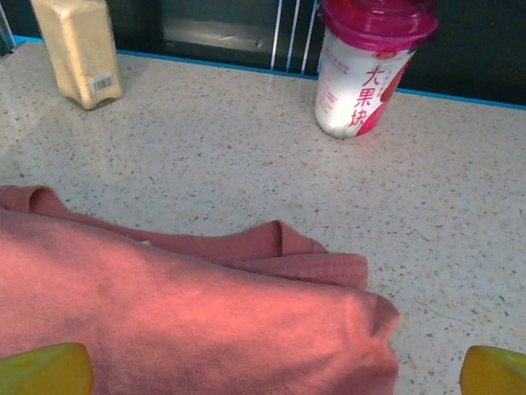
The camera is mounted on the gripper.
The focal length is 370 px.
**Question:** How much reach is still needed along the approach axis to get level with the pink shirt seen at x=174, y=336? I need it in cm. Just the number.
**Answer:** 7.2

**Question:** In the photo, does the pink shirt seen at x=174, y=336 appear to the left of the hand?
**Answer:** Yes

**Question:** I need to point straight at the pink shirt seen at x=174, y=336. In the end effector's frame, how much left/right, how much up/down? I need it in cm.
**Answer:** 4.9 left, 5.8 down

